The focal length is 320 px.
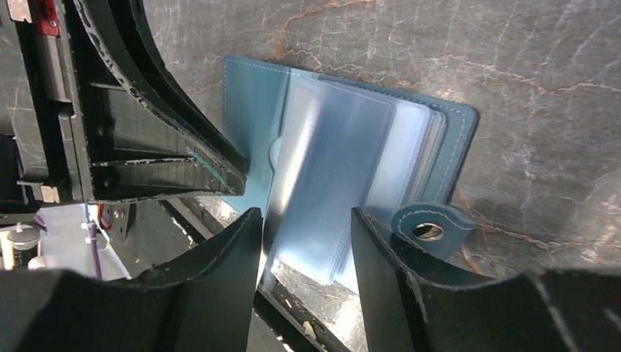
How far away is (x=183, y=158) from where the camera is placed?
0.172 m

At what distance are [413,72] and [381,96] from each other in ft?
0.056

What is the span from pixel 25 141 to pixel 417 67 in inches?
6.99

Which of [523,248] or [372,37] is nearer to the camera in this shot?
[523,248]

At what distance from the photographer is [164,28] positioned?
276 millimetres

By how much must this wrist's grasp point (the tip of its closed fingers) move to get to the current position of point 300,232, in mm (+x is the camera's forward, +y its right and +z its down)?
(18, -3, 12)

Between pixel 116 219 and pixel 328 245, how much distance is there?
0.992ft

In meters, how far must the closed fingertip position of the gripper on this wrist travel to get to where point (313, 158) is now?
0.028

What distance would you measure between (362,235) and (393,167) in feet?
0.140

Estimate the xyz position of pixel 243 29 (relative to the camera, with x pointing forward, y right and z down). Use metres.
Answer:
(0.211, -0.044, -0.099)

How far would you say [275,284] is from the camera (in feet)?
0.705

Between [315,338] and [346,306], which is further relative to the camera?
[315,338]

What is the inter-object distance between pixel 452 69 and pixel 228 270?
0.384 ft

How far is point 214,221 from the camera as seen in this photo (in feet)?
0.843

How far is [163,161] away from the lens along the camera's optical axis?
0.168 meters

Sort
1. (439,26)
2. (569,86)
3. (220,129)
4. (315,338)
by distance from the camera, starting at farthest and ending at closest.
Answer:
(220,129), (315,338), (439,26), (569,86)

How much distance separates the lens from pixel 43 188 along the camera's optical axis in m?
0.146

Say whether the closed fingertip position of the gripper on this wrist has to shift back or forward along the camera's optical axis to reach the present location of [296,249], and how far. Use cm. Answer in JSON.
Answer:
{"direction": "forward", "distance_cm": 2.1}

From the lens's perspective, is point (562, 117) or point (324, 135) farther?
point (324, 135)

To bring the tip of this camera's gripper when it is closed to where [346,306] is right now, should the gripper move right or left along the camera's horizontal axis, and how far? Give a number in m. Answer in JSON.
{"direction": "right", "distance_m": 0.022}

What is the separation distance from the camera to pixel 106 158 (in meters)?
0.158

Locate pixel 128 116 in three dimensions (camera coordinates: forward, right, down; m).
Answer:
(0.157, -0.090, -0.030)

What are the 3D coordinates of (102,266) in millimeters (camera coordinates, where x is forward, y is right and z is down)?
(424, -279, 120)

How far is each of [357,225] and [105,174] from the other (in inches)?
5.17

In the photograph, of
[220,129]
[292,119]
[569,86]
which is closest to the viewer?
[569,86]

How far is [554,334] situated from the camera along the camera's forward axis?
31 millimetres

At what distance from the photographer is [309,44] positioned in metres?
0.177
